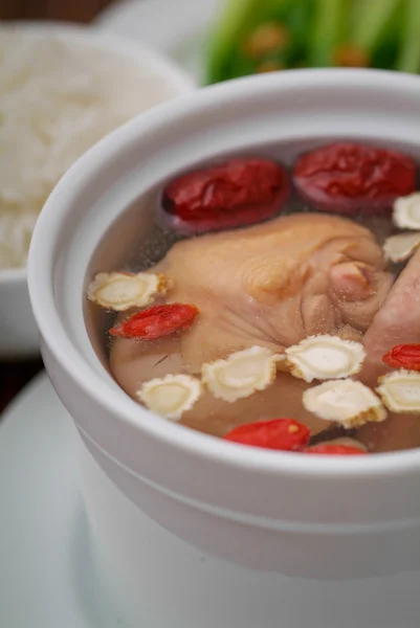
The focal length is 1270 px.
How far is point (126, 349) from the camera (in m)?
0.265
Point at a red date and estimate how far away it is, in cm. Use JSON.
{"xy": [226, 195], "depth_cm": 30.2}
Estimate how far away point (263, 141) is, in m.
0.305
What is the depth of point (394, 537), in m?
0.226
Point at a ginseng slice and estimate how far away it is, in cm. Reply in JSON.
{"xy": [345, 403], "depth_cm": 25.2}
